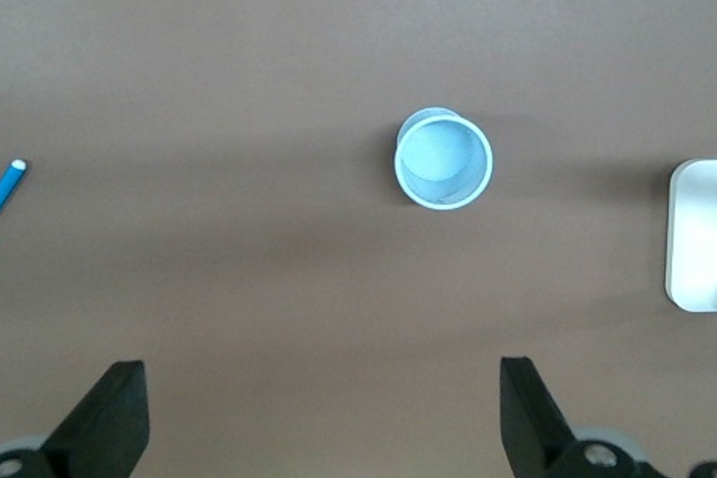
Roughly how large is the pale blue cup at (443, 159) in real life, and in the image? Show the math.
True size ≈ 9.4 cm
Edges: (443, 109), (443, 208)
Apparent size = 208 - 109 = 99 px
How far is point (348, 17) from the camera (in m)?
0.63
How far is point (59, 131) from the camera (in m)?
0.67
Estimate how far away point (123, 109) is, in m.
0.66
